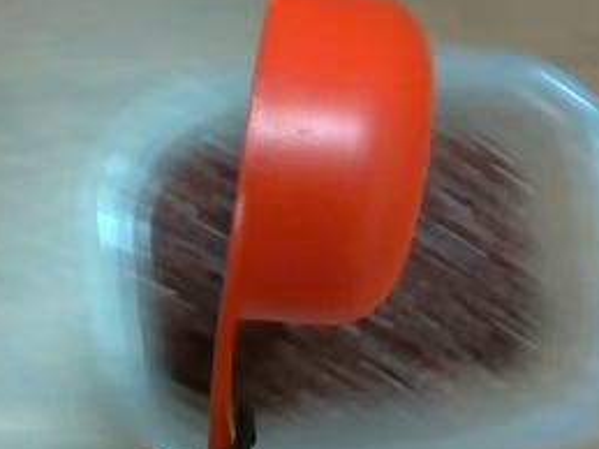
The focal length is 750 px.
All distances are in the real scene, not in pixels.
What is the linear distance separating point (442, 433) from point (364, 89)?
8.08 inches

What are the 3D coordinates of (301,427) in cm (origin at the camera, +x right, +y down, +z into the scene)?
(0.0, 7.6, 28.0)

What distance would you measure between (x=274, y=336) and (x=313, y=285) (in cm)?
13.1

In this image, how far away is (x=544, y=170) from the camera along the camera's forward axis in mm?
289

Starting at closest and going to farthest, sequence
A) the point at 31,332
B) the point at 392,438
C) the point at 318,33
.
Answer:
the point at 318,33
the point at 31,332
the point at 392,438

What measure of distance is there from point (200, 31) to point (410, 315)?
132 mm

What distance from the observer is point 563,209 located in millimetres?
309

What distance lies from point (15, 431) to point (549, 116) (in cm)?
23.7

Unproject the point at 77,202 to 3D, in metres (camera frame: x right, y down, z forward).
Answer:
(-0.082, -0.008, 0.272)

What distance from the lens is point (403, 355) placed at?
26.3 cm

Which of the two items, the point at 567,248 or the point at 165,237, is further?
the point at 567,248

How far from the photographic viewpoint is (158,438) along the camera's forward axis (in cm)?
27.1

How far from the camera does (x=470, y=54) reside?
0.305 m

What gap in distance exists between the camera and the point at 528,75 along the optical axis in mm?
308

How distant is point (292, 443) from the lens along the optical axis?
0.280 metres

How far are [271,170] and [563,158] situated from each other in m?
0.224

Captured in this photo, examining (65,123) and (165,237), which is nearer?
(165,237)

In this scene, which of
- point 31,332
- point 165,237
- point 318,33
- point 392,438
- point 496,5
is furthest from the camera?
point 496,5

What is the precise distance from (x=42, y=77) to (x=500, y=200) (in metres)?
0.173

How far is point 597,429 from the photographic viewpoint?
0.303m

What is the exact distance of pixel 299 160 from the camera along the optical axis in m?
0.115

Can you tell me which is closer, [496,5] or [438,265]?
[438,265]

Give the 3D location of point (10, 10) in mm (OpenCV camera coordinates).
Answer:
(-108, -80, 273)
